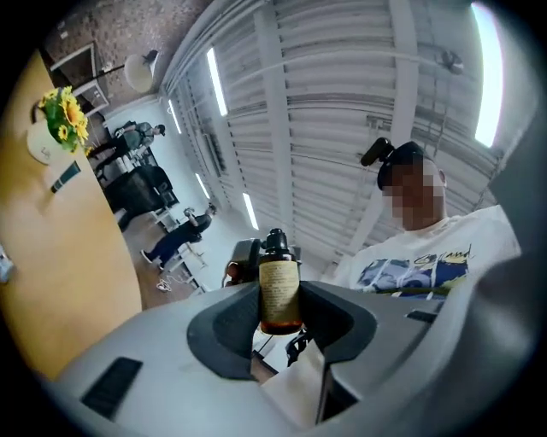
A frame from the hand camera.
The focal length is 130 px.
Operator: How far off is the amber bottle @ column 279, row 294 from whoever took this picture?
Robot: Around 8.6 centimeters.
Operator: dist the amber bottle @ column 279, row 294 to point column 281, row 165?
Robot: Around 233.3 centimeters.
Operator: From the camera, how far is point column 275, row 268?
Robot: Around 9.5 centimeters.
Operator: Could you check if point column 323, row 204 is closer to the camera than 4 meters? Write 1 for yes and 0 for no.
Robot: 1
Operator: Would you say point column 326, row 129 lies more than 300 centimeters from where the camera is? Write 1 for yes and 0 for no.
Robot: 0
